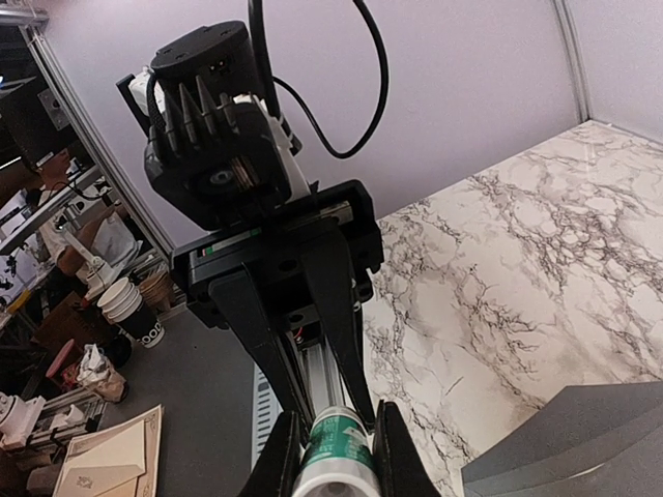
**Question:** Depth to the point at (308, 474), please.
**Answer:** Roughly 6.4 cm.

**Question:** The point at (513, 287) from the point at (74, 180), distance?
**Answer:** Roughly 93.2 cm.

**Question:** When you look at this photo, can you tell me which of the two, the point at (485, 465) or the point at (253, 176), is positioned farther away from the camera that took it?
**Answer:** The point at (485, 465).

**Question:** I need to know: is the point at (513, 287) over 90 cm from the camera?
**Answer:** No.

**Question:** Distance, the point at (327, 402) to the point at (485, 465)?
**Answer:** Roughly 20.2 cm.

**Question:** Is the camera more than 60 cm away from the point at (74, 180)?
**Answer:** Yes.

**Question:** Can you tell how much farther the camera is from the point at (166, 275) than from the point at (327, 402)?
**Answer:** Roughly 38.5 cm.

